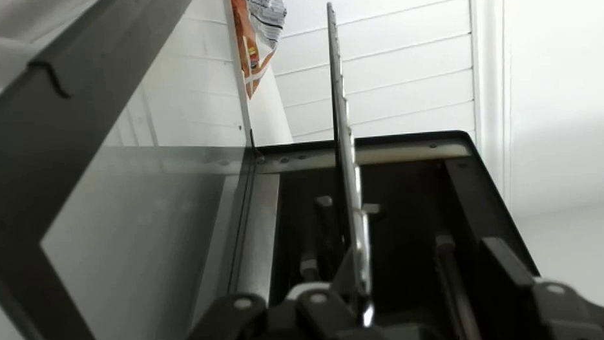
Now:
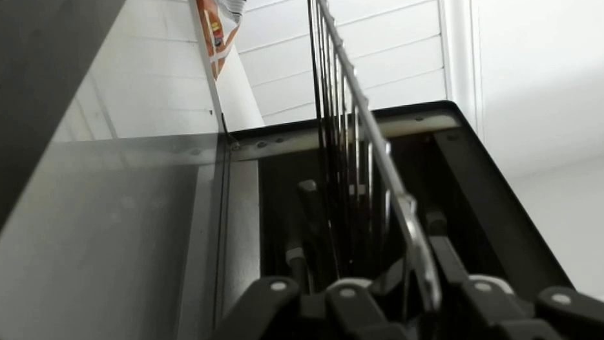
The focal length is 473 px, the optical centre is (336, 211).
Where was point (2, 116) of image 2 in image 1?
[75, 116]
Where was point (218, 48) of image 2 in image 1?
[254, 70]
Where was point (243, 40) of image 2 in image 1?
[280, 63]
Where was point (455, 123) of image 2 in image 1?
[466, 152]
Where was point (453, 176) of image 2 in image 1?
[458, 201]
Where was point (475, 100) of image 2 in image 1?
[504, 134]
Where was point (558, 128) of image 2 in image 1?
[586, 166]
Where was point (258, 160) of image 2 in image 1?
[280, 174]
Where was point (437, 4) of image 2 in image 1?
[470, 39]
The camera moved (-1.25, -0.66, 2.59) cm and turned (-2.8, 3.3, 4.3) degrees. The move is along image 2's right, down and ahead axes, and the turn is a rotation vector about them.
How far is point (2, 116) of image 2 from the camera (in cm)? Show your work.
Match in image 1: (75, 116)
Lens distortion: small
With the camera's turn undone = (75, 116) rotated by (2.8, -3.3, -4.3) degrees = (28, 110)
Shift in x = 28 − 2 = 26 px
Pixels from centre = 28 − 336 = -308 px
Depth = (focal length × move right − pixels from centre × move ahead) / shift = (473 × (-1.25) − (-308) × 2.59) / 26 = (-591.25 − (-797.72)) / 26 = 206.47 / 26 = 7.9 cm
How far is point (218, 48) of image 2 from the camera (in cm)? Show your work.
Match in image 1: (254, 70)
Lens distortion: small
With the camera's turn undone = (254, 70) rotated by (2.8, -3.3, -4.3) degrees = (213, 50)
Shift in x = 213 − 218 = -5 px, too small to triangulate
Depth ≈ 41.9 cm
